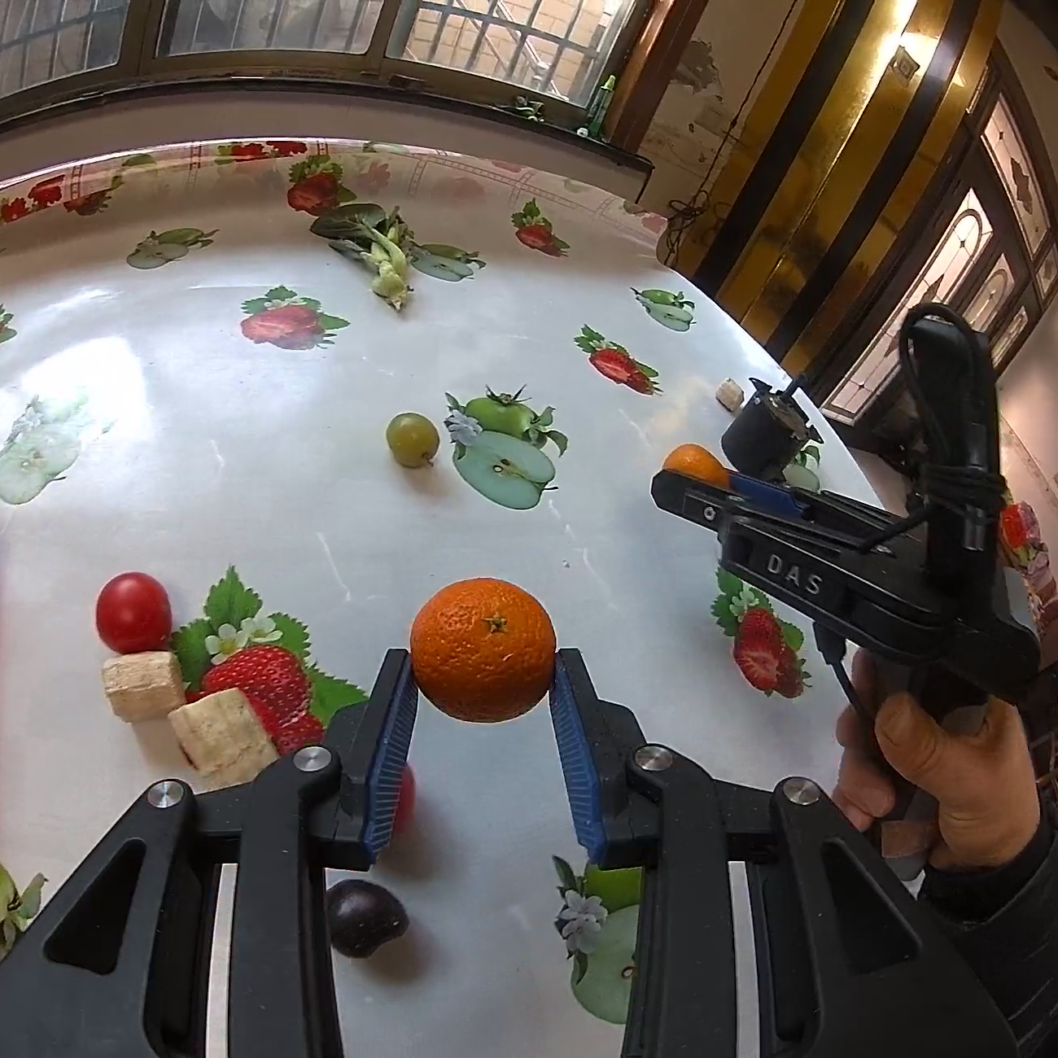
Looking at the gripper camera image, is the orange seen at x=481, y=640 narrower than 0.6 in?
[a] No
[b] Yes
[a] No
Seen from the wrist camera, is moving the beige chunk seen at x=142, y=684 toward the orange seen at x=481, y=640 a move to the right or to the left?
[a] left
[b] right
[b] right
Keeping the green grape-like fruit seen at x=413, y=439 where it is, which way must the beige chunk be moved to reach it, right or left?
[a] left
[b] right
[b] right
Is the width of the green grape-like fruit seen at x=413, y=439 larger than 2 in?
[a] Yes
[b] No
[b] No
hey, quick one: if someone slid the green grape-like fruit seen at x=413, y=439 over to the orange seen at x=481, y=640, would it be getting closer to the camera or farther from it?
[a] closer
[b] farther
[a] closer
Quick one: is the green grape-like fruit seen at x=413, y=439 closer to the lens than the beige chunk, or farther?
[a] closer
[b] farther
[b] farther
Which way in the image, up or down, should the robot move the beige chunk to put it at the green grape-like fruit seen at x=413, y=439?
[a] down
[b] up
[b] up
